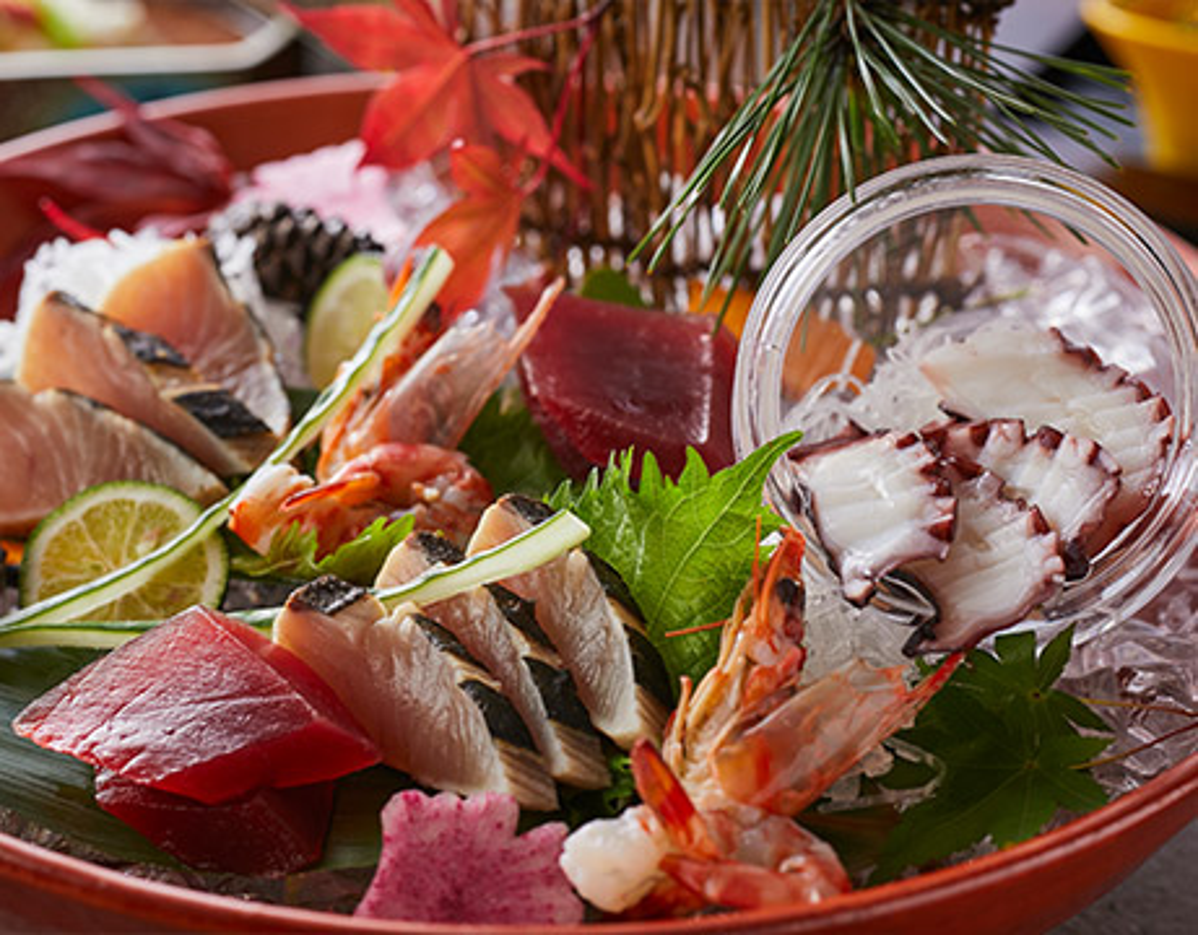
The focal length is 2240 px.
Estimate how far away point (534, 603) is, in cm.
46.3
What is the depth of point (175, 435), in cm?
56.5
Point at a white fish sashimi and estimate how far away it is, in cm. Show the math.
Pixel: (139, 383)
Opposite edges: (27, 323), (268, 453)
Span in pixels = sqrt((268 - 27)^2 + (453 - 323)^2) = 274 px
True span ≈ 6.9 cm
Distance from the camera = focal length * true span / span in pixels = 2240 * 6.9 / 274 = 56.4 cm
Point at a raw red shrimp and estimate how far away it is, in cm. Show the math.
Pixel: (744, 770)
Opposite edges: (640, 910), (801, 541)
Span in pixels = sqrt((801 - 640)^2 + (910 - 541)^2) = 403 px
True span ≈ 7.4 cm
Distance from the camera = focal length * true span / span in pixels = 2240 * 7.4 / 403 = 41.1 cm
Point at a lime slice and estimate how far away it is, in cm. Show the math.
Pixel: (120, 544)
Opposite edges: (27, 544), (227, 559)
Span in pixels = sqrt((227 - 27)^2 + (559 - 544)^2) = 201 px
True span ≈ 4.7 cm
Distance from the camera = focal length * true span / span in pixels = 2240 * 4.7 / 201 = 52.4 cm
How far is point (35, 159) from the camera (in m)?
0.73
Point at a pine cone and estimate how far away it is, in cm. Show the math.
Pixel: (292, 245)
Opposite edges: (211, 224), (380, 250)
Span in pixels = sqrt((380 - 211)^2 + (250 - 224)^2) = 171 px
True span ≈ 5.0 cm
Distance from the camera = focal length * true span / span in pixels = 2240 * 5.0 / 171 = 65.5 cm
